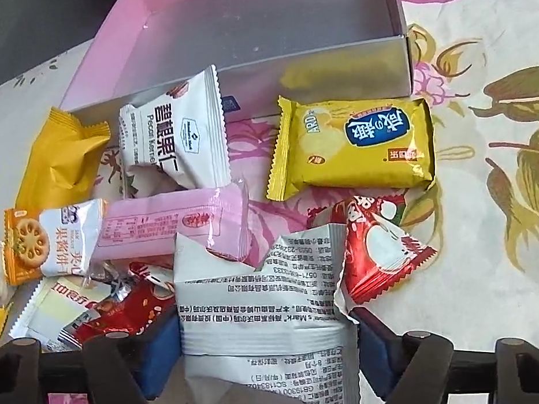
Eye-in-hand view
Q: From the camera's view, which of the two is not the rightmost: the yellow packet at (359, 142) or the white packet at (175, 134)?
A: the white packet
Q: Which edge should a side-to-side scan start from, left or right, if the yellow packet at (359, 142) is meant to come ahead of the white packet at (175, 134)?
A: right
